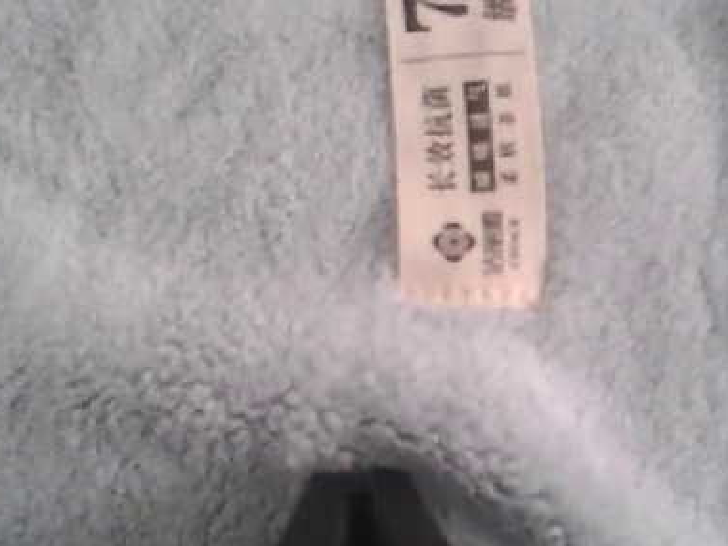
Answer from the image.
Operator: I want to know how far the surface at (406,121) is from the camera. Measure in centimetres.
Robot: ~12.0 cm
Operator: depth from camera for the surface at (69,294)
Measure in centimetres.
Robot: ~11.3 cm
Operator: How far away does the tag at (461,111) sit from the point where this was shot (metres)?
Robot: ~0.120 m
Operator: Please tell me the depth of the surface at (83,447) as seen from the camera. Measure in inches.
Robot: ~4.3 in
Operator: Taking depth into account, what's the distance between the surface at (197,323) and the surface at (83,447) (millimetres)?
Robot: ~19 mm
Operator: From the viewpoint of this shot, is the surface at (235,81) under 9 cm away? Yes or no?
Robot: no
